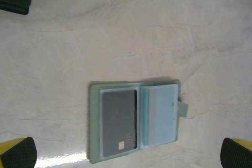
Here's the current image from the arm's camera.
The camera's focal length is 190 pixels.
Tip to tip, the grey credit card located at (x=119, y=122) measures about 88 mm.
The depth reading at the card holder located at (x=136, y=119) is 272 mm.
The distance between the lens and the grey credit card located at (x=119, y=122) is 257 mm.
